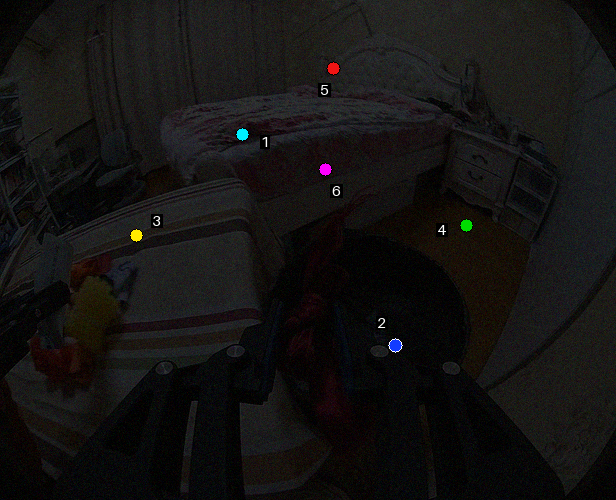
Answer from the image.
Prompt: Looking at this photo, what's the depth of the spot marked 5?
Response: 2230 millimetres.

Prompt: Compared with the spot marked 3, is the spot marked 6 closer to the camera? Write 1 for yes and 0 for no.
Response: 0

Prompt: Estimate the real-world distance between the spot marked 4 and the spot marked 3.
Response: 1667 millimetres.

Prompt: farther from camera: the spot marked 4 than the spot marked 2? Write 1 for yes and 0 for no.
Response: 1

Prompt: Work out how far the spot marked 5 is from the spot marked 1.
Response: 2414 millimetres.

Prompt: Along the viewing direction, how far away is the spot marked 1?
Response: 681 millimetres.

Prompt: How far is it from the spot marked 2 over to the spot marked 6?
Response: 719 millimetres.

